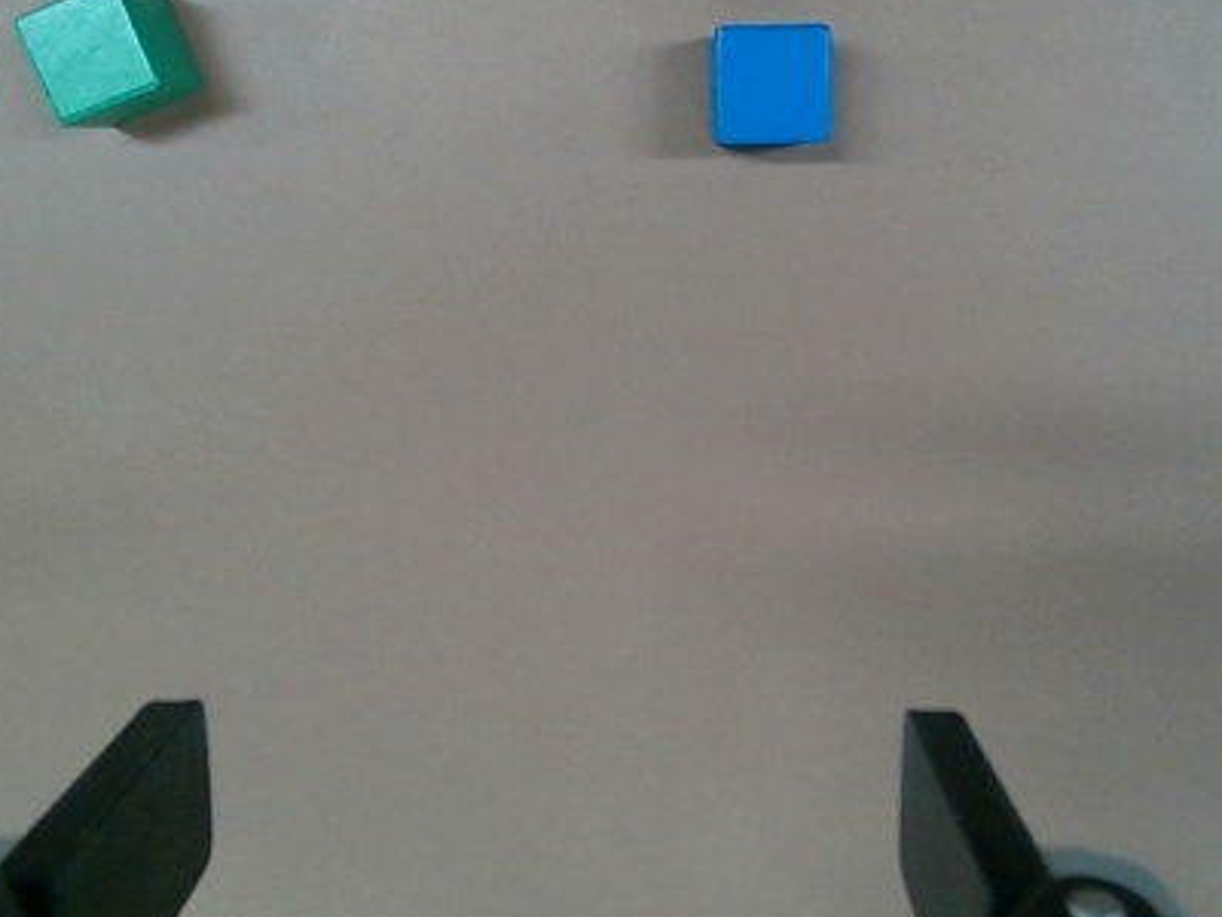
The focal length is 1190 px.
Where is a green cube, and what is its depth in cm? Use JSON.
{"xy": [111, 59], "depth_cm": 50.0}
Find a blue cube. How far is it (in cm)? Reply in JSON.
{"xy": [771, 65], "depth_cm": 50.1}
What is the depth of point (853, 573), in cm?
58.2
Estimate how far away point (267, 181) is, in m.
0.558
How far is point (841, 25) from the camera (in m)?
0.544
